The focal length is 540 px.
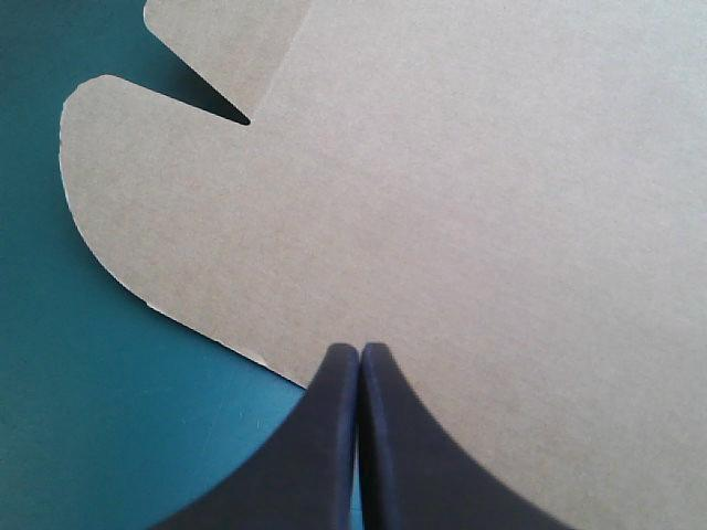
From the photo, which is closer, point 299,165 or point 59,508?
point 59,508

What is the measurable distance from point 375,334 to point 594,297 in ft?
0.350

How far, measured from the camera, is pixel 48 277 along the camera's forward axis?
271 mm

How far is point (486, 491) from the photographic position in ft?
0.221

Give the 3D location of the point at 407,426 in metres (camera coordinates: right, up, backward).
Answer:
(0.008, -0.029, -0.084)

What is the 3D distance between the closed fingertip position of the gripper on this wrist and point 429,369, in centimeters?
13.1

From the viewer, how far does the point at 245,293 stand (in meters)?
0.266

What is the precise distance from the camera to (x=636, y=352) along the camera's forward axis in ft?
0.816

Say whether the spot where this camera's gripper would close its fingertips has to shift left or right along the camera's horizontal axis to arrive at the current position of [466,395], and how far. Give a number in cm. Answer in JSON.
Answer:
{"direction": "right", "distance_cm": 4.9}

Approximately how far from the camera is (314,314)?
0.854 feet

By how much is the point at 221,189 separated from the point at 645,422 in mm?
231

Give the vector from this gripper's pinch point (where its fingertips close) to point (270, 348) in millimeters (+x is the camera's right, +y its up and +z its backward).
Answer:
(-39, -18, -130)

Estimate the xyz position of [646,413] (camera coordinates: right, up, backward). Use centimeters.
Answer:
(12.6, -7.4, -23.6)

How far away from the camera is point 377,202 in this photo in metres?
0.290

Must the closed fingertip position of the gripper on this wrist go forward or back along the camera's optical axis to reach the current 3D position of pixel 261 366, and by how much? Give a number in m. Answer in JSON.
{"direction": "forward", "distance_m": 0.127}

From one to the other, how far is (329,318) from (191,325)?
0.214ft

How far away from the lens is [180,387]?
0.244 meters

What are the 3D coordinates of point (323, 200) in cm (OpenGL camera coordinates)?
(-1.6, 2.1, -29.2)

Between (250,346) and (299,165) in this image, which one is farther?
(299,165)

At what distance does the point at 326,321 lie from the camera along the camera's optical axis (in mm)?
258

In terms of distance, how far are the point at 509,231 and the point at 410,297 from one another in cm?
6.4

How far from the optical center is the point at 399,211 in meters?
0.288

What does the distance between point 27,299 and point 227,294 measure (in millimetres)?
96

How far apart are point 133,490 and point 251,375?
64 millimetres

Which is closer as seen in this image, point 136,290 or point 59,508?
point 59,508
